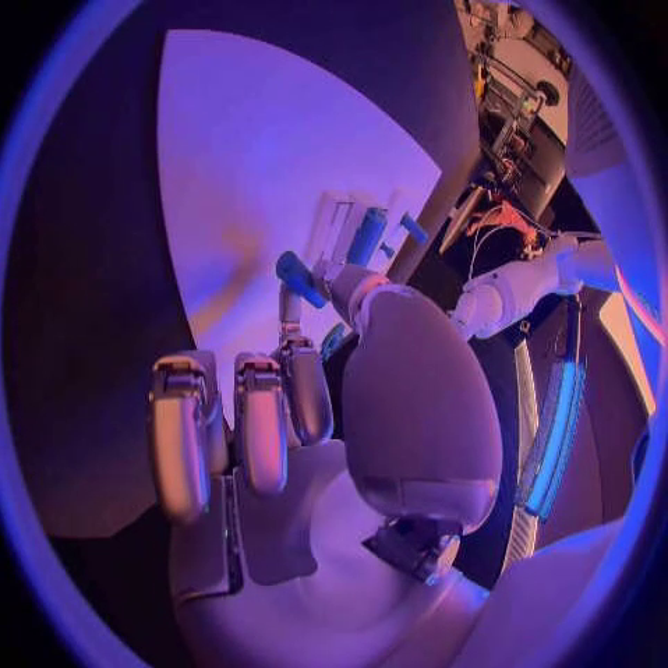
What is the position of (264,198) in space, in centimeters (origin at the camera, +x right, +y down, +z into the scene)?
(-4.2, -6.7, 9.9)

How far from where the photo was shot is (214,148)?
0.196 ft

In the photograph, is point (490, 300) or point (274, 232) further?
point (490, 300)

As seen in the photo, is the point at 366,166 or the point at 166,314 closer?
the point at 166,314

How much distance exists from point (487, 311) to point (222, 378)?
1.538ft

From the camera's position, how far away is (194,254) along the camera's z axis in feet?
0.280

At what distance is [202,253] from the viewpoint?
0.090 m

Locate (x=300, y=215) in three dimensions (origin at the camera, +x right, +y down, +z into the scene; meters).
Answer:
(-0.025, -0.072, 0.129)

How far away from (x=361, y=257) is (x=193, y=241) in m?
0.146

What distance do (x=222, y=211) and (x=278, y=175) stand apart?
38 millimetres

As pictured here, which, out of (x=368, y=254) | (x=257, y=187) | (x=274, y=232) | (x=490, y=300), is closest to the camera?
(x=257, y=187)

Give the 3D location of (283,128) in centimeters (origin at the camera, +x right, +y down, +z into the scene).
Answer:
(-2.7, -9.0, 7.7)

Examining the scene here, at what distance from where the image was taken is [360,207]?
147 mm

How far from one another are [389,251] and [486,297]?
25.0cm

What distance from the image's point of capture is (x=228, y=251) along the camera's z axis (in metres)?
0.103

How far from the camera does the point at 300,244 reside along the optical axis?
150 mm

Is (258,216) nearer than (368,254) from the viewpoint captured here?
Yes

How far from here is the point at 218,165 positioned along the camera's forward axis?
0.066m

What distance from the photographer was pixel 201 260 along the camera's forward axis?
0.091 meters

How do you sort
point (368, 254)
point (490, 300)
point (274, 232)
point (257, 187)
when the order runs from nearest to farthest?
1. point (257, 187)
2. point (274, 232)
3. point (368, 254)
4. point (490, 300)

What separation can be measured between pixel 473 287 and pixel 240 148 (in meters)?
0.446

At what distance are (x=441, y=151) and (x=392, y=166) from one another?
0.147 metres

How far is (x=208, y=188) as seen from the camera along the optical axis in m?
0.070
